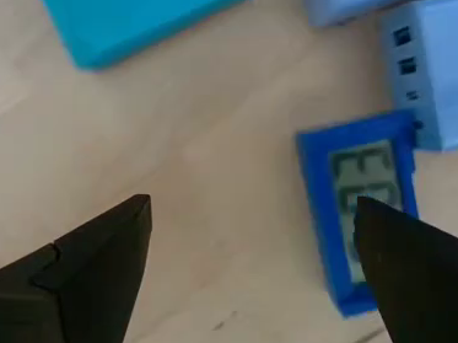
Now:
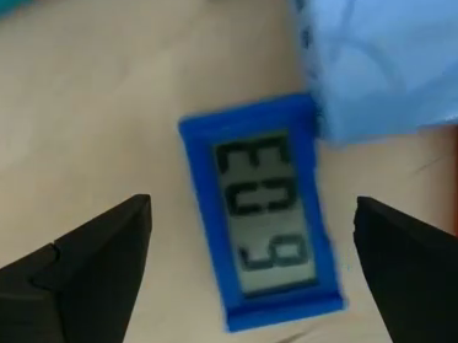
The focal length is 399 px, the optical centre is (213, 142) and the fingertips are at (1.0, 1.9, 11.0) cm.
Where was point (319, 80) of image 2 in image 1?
[426, 99]
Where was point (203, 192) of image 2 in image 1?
[319, 193]
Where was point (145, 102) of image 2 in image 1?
[262, 121]
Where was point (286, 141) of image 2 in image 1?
[388, 151]
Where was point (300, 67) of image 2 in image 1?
[393, 91]
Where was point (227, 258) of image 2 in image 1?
[340, 251]
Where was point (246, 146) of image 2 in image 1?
[354, 155]
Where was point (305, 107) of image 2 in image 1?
[405, 122]
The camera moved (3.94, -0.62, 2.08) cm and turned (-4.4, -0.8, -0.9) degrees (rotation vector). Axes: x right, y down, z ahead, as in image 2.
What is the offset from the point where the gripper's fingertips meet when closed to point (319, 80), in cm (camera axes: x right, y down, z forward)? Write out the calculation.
In image 1: (426, 99)
Lens distortion: small
Corrected for the turn = (426, 99) rotated by (4.4, 0.8, 0.9) degrees = (437, 71)
Parallax in x = 437 − 319 = 118 px
Pixels from centre = 437 − 213 = 224 px
Depth = (focal length × move right − pixels from centre × move ahead) ÷ parallax = (399 × 3.94 − 224 × 2.08) ÷ 118 = (1572.06 − 465.92) ÷ 118 = 1106.14 ÷ 118 = 9.4 cm
Right of the camera = (x − centre x) × depth ÷ focal length = (319 − 213) × 9.4 ÷ 399 = 2.5 cm
Down from the camera = (y − centre y) × depth ÷ focal length = (80 − 142) × 9.4 ÷ 399 = -1.5 cm
Offset = (right, down, depth) − fingertips = (2.5, -1.5, 9.4) − (1.0, 1.9, 11.0) = (1.5, -3.4, -1.6) cm
Would closing now pinch that exact spot? no
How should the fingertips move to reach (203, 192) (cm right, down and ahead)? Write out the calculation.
In image 1: (319, 193)
Lens distortion: small
Corrected for the turn = (319, 193) rotated by (4.4, 0.8, 0.9) degrees = (324, 164)
Parallax in x = 324 − 203 = 121 px
Pixels from centre = 324 − 213 = 111 px
Depth = (focal length × move right − pixels from centre × move ahead) ÷ parallax = (399 × 3.94 − 111 × 2.08) ÷ 121 = (1572.06 − 230.88) ÷ 121 = 1341.18 ÷ 121 = 11.1 cm
Right of the camera = (x − centre x) × depth ÷ focal length = (203 − 213) × 11.1 ÷ 399 = -0.3 cm
Down from the camera = (y − centre y) × depth ÷ focal length = (192 − 142) × 11.1 ÷ 399 = 1.4 cm
Offset = (right, down, depth) − fingertips = (-0.3, 1.4, 11.1) − (1.0, 1.9, 11.0) = (-1.3, -0.5, 0.1) cm
Would closing now pinch that exact spot? yes
